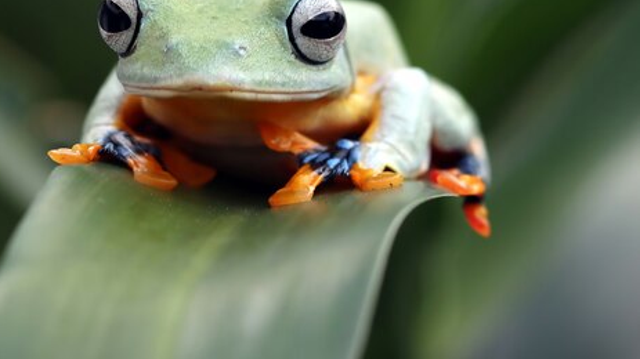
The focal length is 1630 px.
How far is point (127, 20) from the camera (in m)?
0.17
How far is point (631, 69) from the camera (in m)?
0.22
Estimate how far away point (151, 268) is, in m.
0.14
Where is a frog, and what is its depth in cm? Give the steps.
Position in the image: (273, 94)
Opposite edges: (107, 44), (484, 144)
Size in the image = √((484 − 107)² + (144 − 44)²) = 390 px
Actual size ≈ 4.0 cm
Distance = focal length × actual size ÷ size in the image = 1630 × 4.0 ÷ 390 = 16.7 cm
